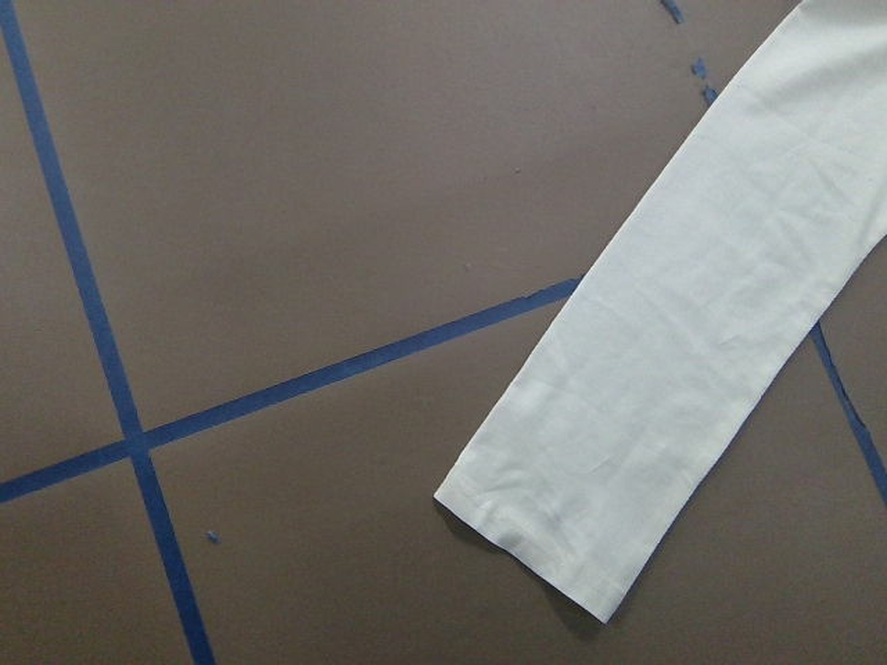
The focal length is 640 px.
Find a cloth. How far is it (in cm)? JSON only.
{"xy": [647, 373], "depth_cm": 38.2}
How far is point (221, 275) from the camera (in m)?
0.365
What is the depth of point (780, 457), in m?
0.383
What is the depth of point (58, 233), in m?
0.359
